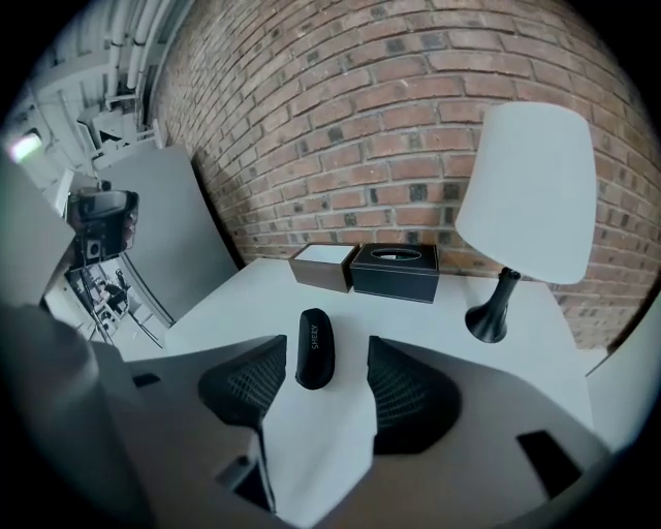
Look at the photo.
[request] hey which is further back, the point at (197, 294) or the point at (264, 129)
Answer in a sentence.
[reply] The point at (197, 294) is the more distant one.
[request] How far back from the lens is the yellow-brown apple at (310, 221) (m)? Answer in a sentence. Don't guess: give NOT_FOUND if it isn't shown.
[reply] NOT_FOUND
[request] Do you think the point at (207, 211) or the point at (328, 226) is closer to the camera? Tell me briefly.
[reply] Should be the point at (328, 226).
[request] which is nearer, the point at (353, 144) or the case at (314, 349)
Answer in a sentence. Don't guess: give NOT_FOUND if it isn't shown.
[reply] The case at (314, 349) is in front.
